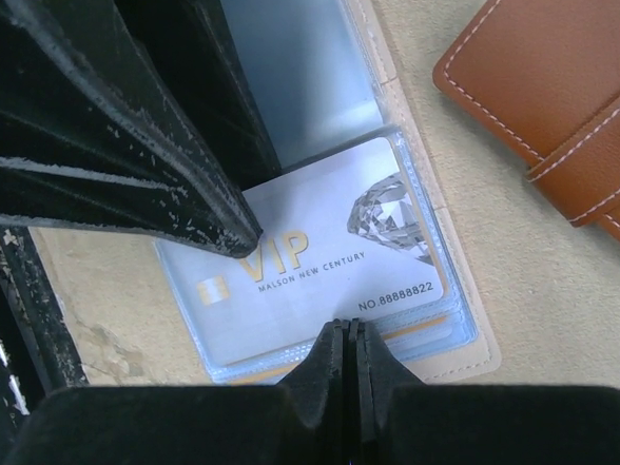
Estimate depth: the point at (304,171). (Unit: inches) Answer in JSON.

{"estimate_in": 6}

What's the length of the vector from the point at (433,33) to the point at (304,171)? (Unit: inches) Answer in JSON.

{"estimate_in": 2}

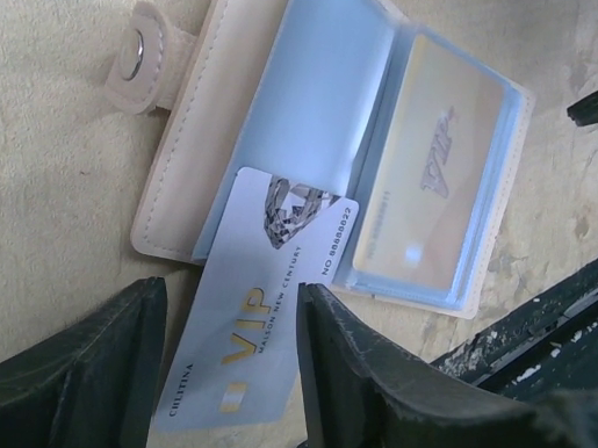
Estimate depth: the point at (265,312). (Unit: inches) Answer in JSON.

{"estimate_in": 7}

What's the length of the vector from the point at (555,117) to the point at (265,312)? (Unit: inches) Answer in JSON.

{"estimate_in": 7}

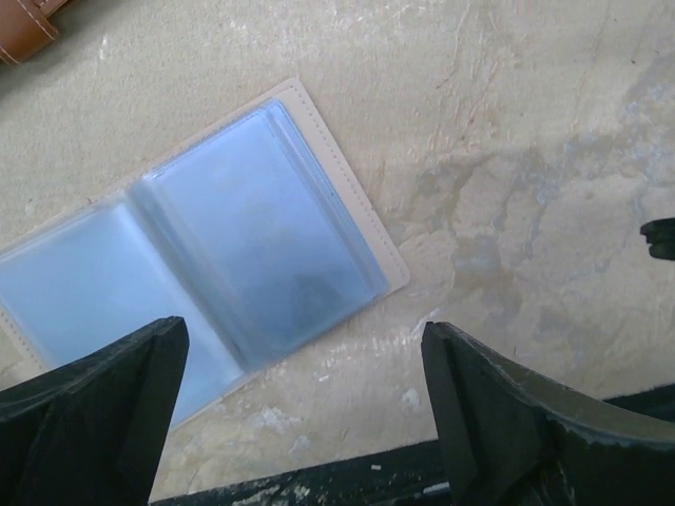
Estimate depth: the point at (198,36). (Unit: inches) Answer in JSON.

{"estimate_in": 7}

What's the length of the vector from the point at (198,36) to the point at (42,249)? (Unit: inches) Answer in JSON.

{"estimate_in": 4}

